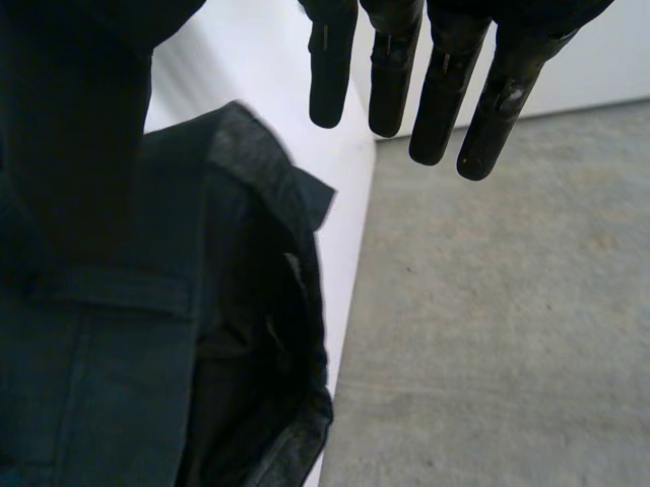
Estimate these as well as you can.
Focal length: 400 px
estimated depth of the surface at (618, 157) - 27.3 in
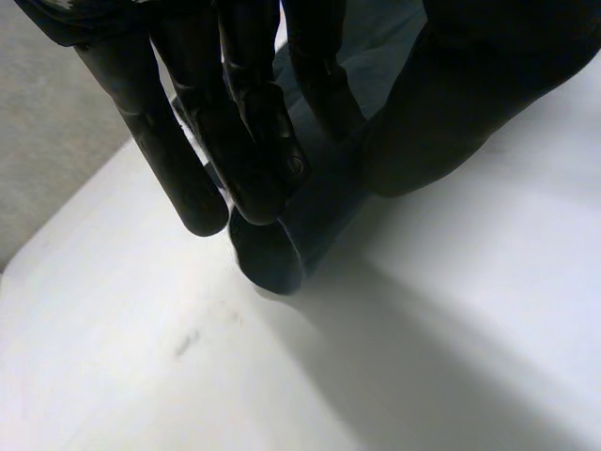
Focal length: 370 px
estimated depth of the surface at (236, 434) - 9.0 in
